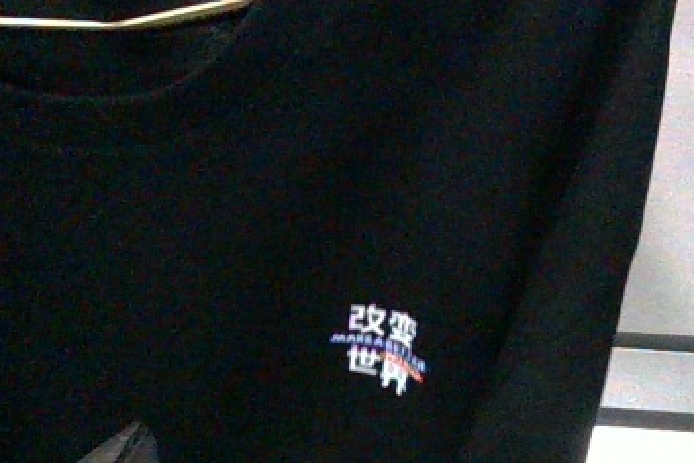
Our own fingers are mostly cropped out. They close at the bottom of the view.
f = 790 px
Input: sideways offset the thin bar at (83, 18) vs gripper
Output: I'd say 10.4 centimeters left.
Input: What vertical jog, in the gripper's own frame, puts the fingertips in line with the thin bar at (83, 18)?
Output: The thin bar at (83, 18) is 2.6 centimeters up.
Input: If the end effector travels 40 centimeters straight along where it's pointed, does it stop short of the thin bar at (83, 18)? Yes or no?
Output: no
